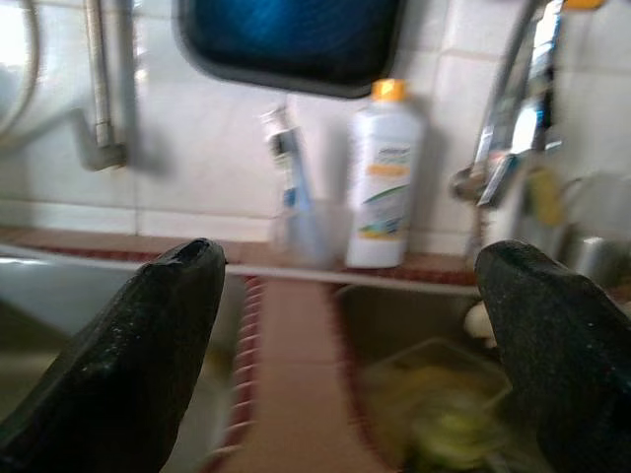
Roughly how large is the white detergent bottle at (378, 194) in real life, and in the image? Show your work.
Physical span: about 22.9 cm
Edges: (368, 267), (395, 80)
Span in the image = sqrt((395 - 368)^2 + (267 - 80)^2) = 189 px
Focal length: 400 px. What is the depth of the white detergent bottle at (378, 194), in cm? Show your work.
Distance = focal length * physical span / span in the image = 400 * 22.9 / 189 = 48.5 cm
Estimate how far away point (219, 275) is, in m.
0.098
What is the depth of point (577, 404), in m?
0.064
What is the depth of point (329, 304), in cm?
40.8
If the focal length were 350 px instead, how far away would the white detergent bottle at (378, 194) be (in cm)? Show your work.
Distance = focal length * physical span / span in the image = 350 * 22.9 / 189 = 42.4 cm
